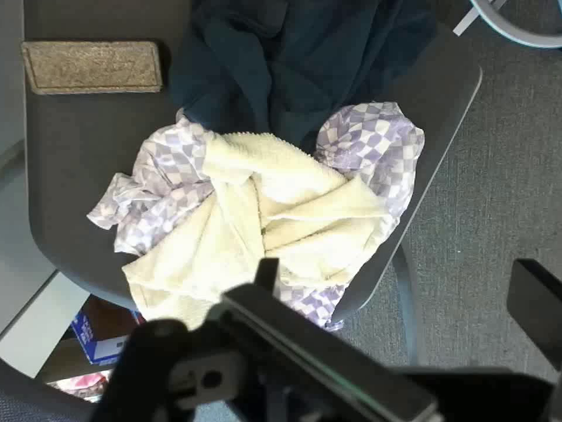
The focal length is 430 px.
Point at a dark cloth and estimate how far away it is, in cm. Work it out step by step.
Pixel: (297, 64)
Opposite edges: (168, 76), (398, 76)
Size in pixels = 398 - 168 = 230 px
Actual size ≈ 23.6 cm
Depth = focal length × actual size / size in pixels = 430 × 23.6 / 230 = 44.1 cm
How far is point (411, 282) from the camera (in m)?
1.430
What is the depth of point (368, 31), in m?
0.432
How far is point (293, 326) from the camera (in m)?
0.098
